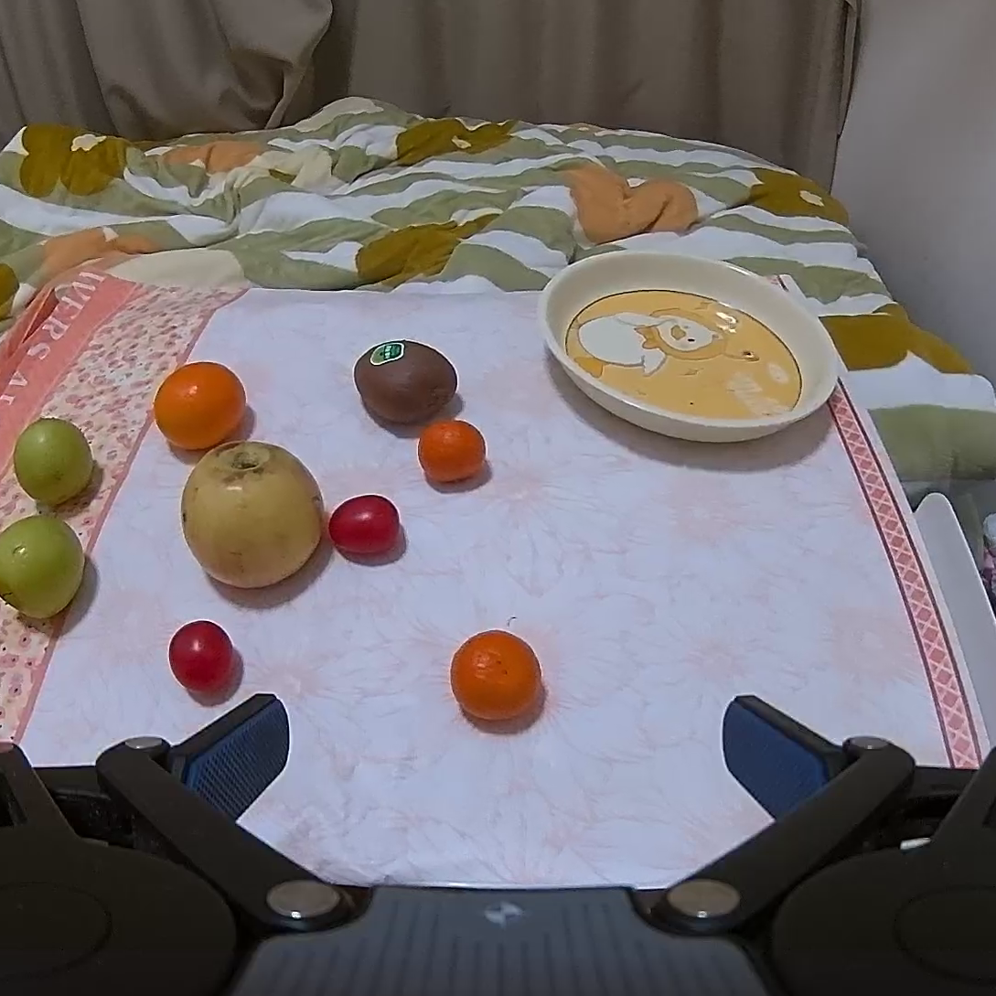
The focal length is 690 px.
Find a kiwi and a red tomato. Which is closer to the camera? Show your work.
Kiwi: pixel (405, 381), depth ~ 37.3 cm
Red tomato: pixel (363, 524), depth ~ 32.6 cm
Depths: 32.6 < 37.3
Closer to the camera: red tomato
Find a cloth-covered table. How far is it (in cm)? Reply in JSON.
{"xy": [673, 571], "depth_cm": 33.5}
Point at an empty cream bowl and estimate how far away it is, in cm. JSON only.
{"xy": [687, 344], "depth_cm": 44.4}
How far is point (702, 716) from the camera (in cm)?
28.6
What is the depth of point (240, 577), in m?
0.305
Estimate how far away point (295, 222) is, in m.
0.912
